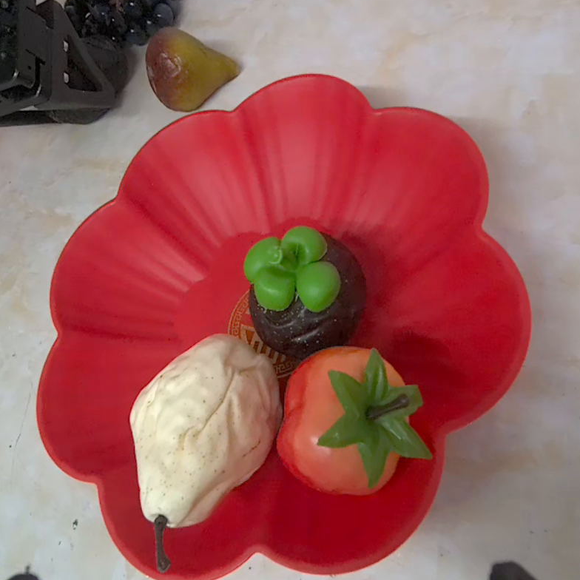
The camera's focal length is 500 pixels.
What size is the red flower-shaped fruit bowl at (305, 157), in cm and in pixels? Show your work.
Actual span ≈ 24.5 cm
Opposite edges: (128, 560), (421, 110)
Span in the image = √((421 − 128)² + (560 − 110)²) = 537 px
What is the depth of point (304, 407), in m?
0.207
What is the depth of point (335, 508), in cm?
21.6
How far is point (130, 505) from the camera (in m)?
0.236
